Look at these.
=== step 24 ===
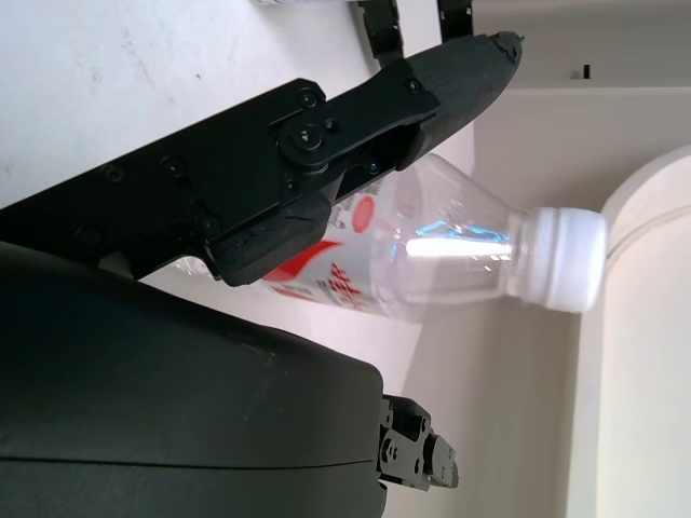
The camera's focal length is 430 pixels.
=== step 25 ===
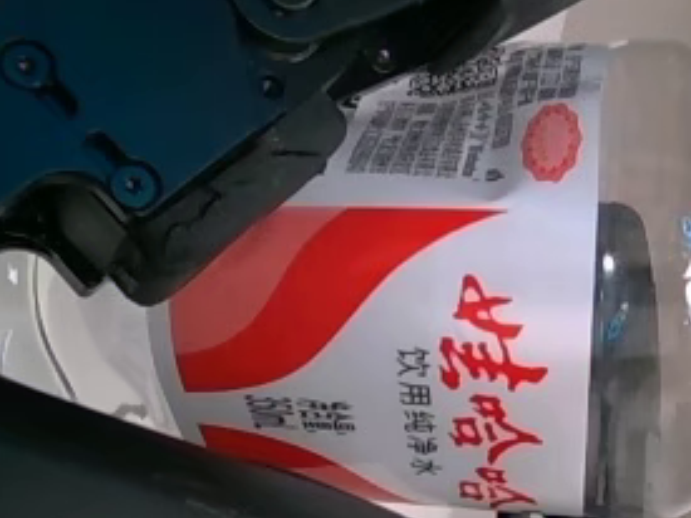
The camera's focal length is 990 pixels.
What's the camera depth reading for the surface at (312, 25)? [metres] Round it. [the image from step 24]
About 0.26 m.

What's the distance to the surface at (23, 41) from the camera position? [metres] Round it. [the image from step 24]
It's 0.13 m away.

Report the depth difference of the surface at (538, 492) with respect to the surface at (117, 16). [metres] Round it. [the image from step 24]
It's 0.49 m deeper.

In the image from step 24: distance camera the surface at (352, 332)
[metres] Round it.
0.43 m.

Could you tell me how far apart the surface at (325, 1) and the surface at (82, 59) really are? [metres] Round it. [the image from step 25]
Somewhere around 0.02 m.

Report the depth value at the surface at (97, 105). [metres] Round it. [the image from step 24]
Somewhere near 0.15 m.

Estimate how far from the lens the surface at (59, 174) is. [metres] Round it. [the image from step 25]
That's 0.08 m.

